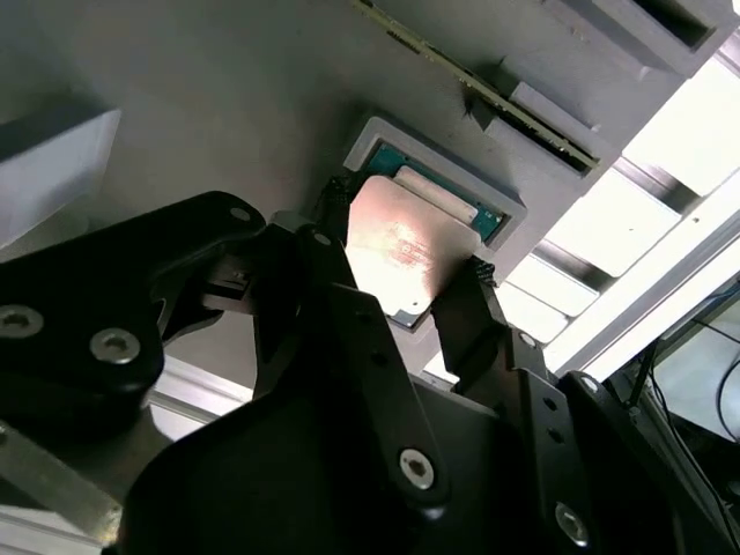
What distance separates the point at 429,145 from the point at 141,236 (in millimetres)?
85

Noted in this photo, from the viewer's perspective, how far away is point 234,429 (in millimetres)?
64

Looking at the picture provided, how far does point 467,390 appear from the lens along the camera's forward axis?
119 millimetres

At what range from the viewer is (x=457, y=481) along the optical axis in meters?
0.070

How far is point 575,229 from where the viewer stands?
16.6 cm

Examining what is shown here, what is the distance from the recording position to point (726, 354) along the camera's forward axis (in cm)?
110.8

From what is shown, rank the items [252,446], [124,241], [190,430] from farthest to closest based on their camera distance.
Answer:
[190,430] > [124,241] > [252,446]

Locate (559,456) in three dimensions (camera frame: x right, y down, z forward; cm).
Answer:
(3.3, 3.1, 7.8)

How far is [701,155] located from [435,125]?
91mm

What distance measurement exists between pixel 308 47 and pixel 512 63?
5.8cm

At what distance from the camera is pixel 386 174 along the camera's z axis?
0.451ft

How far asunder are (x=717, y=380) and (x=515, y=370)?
1.387 metres

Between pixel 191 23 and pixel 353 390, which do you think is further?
pixel 191 23

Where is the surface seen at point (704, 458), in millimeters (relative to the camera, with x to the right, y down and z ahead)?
(1088, 592, 1465)

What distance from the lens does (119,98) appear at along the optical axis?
140 millimetres

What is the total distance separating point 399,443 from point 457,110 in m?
0.106

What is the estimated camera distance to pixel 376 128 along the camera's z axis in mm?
130

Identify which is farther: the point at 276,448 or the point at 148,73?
the point at 148,73

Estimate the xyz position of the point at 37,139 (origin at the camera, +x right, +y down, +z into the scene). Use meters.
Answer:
(-0.083, -0.034, 0.114)

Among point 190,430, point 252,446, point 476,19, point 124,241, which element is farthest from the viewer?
point 190,430

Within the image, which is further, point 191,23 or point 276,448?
point 191,23

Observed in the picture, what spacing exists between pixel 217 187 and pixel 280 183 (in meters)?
0.021

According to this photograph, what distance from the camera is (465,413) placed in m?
0.086
